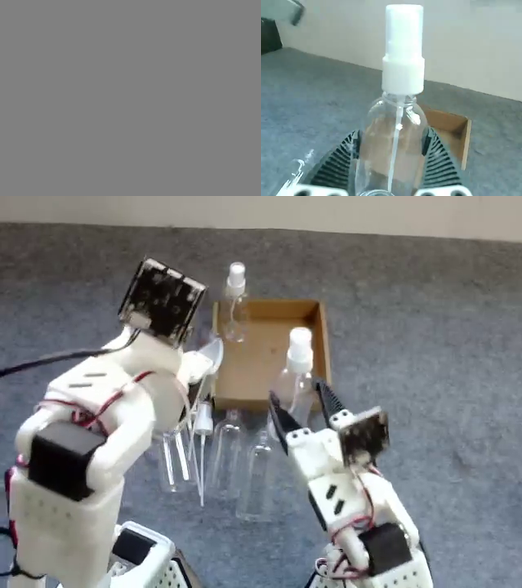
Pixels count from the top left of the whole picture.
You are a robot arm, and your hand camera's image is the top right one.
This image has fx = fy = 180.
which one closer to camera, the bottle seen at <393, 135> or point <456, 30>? bottle seen at <393, 135>
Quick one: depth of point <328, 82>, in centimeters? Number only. 48.8
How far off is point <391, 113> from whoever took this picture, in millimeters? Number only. 98
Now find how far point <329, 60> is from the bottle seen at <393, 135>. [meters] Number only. 0.570
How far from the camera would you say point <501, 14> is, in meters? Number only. 0.373
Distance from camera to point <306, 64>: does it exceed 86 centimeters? no
